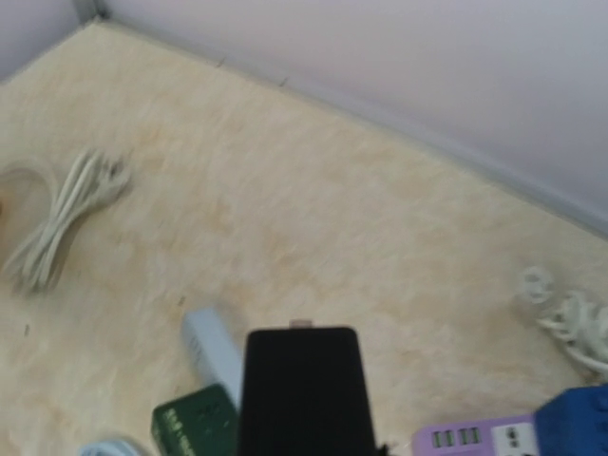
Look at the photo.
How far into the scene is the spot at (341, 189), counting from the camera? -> around 21.0 inches
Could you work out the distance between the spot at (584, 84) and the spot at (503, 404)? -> around 12.5 inches
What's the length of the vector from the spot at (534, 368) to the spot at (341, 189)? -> around 10.7 inches
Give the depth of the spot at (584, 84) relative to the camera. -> around 16.9 inches
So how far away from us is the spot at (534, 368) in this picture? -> around 16.3 inches
